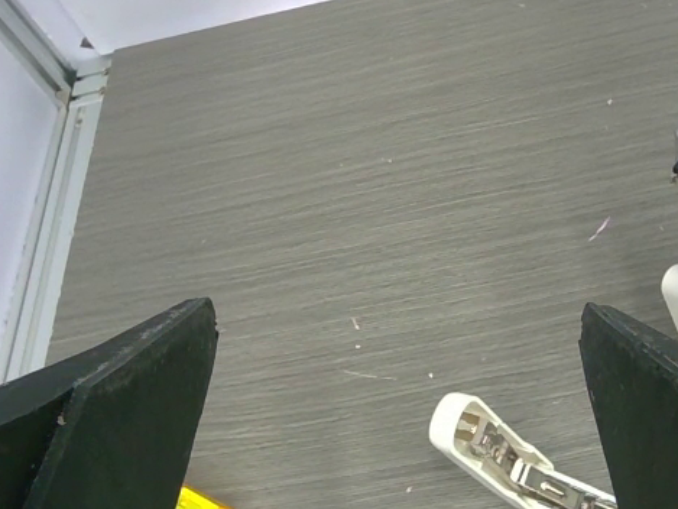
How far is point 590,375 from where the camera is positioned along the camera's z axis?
0.138 meters

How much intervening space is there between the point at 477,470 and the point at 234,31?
1.703 feet

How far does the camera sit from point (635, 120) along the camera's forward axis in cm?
46.7

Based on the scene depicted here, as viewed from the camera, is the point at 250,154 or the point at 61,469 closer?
the point at 61,469

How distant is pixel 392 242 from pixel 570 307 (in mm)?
139

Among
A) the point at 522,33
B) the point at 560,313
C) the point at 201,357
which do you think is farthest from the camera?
the point at 522,33

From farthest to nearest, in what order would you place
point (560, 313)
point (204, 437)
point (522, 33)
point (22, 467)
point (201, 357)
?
point (522, 33), point (204, 437), point (560, 313), point (201, 357), point (22, 467)

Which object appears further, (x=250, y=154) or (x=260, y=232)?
(x=250, y=154)

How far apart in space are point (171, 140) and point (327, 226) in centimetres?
19.3

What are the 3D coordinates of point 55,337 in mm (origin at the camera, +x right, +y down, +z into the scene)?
(-218, 64, 512)

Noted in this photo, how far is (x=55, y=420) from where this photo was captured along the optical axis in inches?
3.45

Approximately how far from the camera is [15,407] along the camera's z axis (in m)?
0.088

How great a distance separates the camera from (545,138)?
0.481 meters

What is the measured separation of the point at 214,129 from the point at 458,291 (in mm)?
284

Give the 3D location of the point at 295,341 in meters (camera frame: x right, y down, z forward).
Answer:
(-0.029, 0.062, 0.451)

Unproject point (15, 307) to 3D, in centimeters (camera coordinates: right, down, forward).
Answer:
(-28.3, 4.6, 58.5)

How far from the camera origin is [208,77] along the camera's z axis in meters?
0.625

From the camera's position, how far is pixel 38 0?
2.148 ft

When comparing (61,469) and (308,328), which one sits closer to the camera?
(61,469)

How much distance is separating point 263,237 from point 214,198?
0.218 feet

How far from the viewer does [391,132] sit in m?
0.527

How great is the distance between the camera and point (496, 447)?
0.300 metres

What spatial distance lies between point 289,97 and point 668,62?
0.332 m
